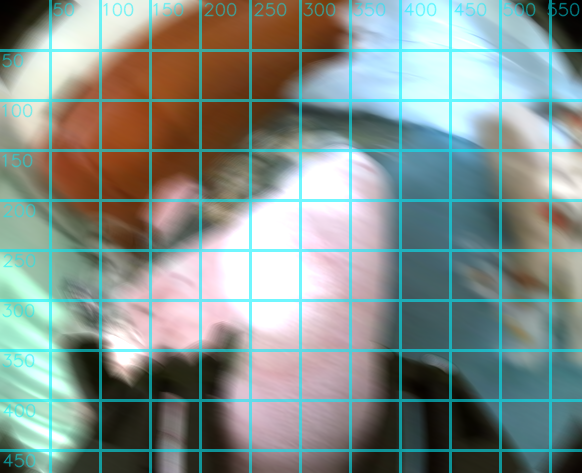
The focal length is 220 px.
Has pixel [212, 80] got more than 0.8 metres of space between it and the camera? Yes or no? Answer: No
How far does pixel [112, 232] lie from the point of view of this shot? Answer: Maybe 0.572 metres.
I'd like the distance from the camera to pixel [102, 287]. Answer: Approximately 0.500 metres.
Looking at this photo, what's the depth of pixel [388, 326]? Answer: Depth: 0.231 metres.
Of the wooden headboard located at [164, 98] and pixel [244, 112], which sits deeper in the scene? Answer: Probably pixel [244, 112].
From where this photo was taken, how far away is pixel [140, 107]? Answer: The camera is 0.453 metres from pixel [140, 107].
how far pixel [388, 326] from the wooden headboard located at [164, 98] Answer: About 0.782 metres, straight-line.
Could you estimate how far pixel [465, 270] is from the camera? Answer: Roughly 0.213 metres.
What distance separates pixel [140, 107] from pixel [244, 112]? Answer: Roughly 0.355 metres.
